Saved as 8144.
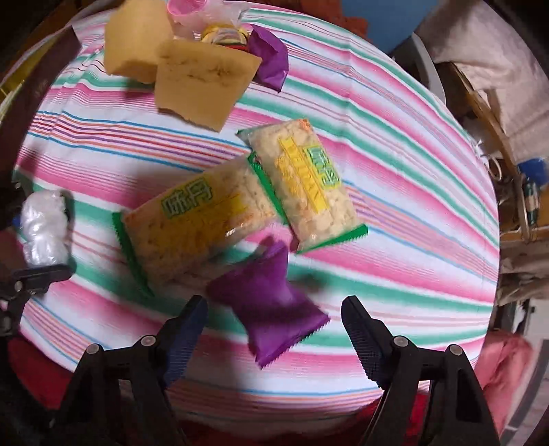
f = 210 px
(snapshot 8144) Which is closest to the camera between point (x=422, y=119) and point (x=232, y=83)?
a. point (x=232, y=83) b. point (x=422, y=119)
a. point (x=232, y=83)

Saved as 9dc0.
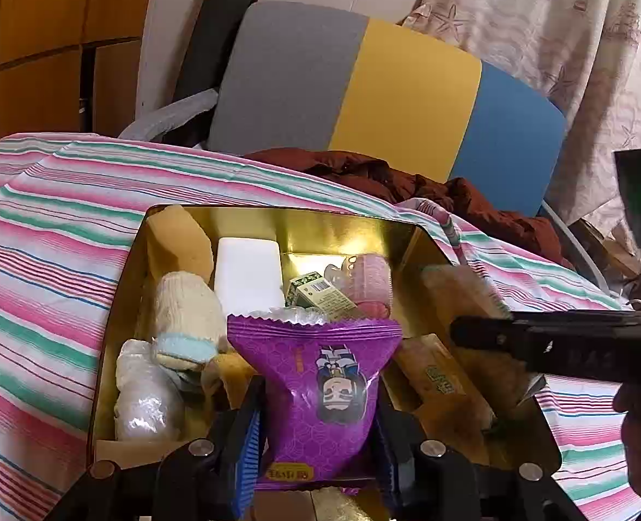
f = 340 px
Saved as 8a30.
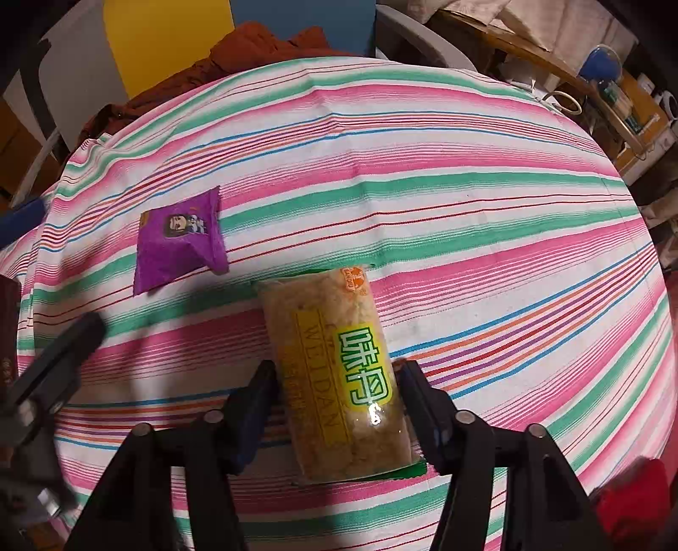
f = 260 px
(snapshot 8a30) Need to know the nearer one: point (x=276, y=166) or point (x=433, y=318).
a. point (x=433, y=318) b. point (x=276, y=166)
a. point (x=433, y=318)

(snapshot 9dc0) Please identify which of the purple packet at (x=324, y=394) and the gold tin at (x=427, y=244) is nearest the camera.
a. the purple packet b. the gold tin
a. the purple packet

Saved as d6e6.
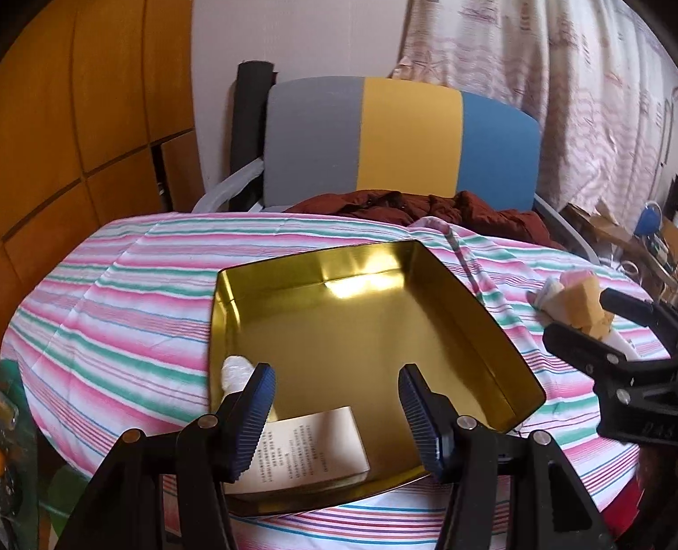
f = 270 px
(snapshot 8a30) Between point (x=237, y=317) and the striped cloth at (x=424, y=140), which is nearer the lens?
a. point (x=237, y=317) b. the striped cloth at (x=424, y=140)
a. point (x=237, y=317)

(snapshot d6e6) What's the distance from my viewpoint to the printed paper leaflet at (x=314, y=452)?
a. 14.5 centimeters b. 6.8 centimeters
a. 14.5 centimeters

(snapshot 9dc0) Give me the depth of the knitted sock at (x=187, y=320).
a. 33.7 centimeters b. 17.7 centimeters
b. 17.7 centimeters

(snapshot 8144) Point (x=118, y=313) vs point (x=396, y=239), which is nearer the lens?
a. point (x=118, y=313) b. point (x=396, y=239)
a. point (x=118, y=313)

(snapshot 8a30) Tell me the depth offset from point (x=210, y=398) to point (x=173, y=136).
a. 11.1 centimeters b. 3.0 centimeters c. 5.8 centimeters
c. 5.8 centimeters

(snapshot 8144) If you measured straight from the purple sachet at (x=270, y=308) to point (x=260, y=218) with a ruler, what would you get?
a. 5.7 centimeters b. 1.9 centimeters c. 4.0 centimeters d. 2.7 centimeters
a. 5.7 centimeters

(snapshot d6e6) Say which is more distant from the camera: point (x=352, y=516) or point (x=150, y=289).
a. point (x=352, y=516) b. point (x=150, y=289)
b. point (x=150, y=289)

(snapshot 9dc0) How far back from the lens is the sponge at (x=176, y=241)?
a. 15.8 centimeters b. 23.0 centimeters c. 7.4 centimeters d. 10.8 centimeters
b. 23.0 centimeters

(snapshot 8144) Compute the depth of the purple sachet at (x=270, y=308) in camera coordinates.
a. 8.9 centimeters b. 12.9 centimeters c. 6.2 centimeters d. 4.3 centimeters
b. 12.9 centimeters

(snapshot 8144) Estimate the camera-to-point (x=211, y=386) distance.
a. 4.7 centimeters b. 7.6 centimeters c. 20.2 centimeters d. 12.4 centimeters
d. 12.4 centimeters

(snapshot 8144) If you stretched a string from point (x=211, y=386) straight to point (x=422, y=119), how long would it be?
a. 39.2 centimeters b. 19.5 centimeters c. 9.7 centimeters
a. 39.2 centimeters

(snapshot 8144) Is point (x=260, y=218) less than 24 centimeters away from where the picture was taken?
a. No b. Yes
b. Yes

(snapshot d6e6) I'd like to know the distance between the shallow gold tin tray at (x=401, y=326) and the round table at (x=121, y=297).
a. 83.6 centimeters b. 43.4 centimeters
b. 43.4 centimeters

